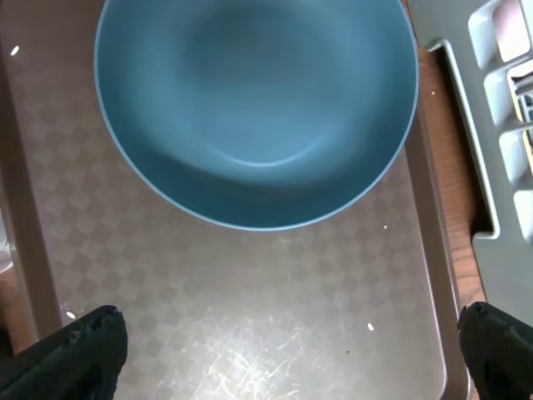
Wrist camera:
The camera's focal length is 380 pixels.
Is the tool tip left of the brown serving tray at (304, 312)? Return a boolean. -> True
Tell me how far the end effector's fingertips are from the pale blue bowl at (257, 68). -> Roughly 0.226 meters.
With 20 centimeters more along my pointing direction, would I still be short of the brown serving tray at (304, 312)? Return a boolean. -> False
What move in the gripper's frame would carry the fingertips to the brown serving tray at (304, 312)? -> Right: 0.011 meters, down: 0.138 meters and forward: 0.147 meters.
